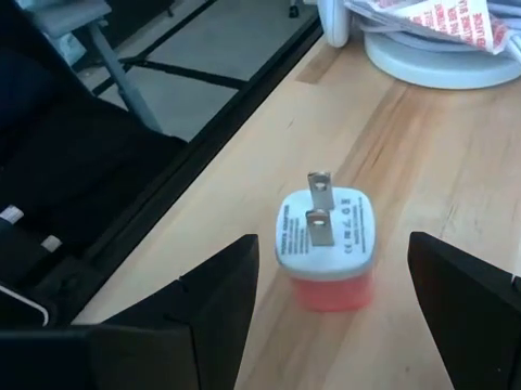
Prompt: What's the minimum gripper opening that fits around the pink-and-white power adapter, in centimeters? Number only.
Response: 2.9

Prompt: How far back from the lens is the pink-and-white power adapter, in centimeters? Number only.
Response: 10.0

